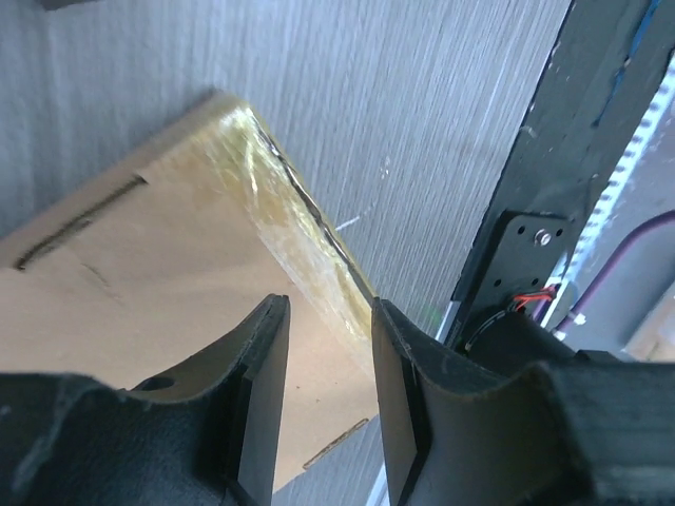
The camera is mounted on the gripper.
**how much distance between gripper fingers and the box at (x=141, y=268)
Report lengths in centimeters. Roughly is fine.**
7 centimeters

